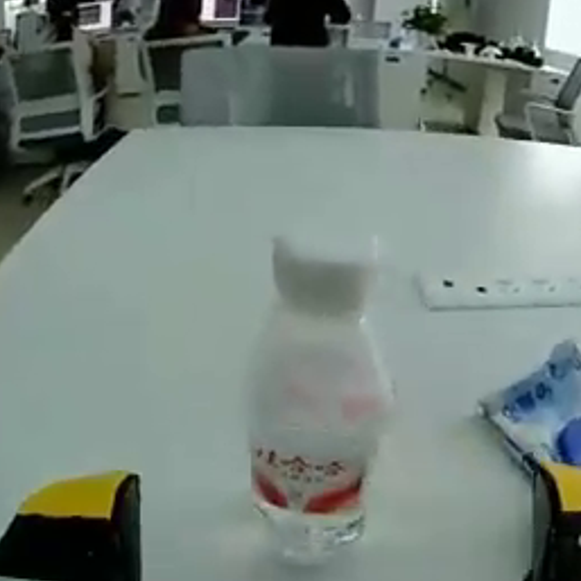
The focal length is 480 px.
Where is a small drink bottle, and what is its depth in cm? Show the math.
Location: (317, 419)
Endpoints: (247, 400), (392, 400)
Size in the image = 392 - 247 = 145 px
Real size ~ 4.9 cm
Depth = focal length * real size / size in the image = 480 * 4.9 / 145 = 16.2 cm
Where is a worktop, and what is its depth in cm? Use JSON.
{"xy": [166, 249], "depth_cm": 47.4}
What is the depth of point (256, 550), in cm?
21.5
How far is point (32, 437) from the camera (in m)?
0.255
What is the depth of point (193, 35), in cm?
193.4
